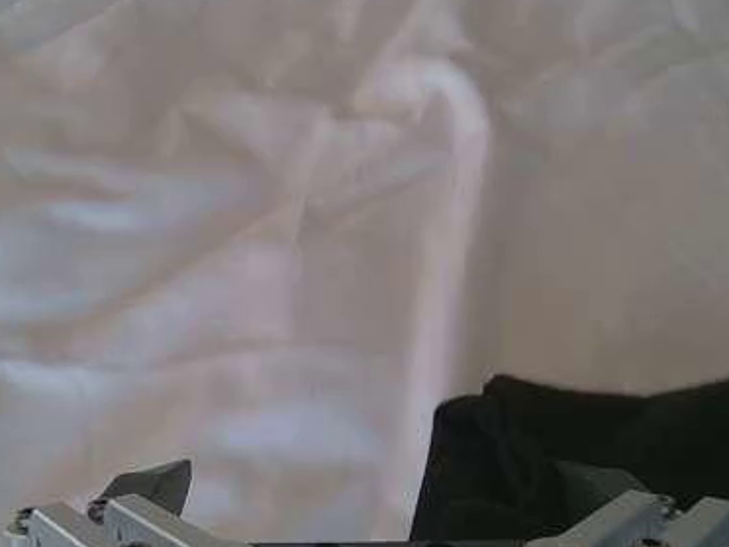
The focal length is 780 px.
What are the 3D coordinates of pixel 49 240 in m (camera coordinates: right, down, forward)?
(-0.141, -0.015, 0.339)

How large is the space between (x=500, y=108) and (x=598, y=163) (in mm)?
55

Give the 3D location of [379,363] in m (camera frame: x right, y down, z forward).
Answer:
(0.005, 0.033, 0.282)

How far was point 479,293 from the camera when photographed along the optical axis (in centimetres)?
29.5

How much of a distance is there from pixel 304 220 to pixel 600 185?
129 millimetres

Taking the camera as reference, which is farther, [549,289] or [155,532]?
[549,289]

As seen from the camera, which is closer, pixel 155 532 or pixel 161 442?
pixel 155 532

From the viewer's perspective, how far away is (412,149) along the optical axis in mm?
371

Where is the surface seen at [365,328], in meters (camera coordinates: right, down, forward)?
(0.000, 0.021, 0.294)

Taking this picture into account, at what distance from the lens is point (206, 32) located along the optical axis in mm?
514

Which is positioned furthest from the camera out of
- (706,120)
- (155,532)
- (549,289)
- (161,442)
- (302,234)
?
(706,120)

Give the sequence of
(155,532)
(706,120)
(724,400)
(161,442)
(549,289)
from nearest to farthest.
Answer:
(155,532) → (724,400) → (161,442) → (549,289) → (706,120)

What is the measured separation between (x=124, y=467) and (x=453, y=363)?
12.1 cm

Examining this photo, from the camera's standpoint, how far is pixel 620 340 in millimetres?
281

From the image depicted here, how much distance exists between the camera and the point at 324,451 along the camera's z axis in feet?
0.847

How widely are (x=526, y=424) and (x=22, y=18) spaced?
0.461 metres

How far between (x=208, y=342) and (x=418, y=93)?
0.182 m

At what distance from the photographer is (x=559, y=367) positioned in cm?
27.2

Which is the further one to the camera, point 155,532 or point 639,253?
point 639,253

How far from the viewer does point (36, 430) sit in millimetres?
282

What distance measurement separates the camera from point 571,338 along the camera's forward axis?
28.1 centimetres

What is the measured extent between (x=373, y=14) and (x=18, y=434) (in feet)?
1.206

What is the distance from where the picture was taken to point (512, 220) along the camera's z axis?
32.4cm
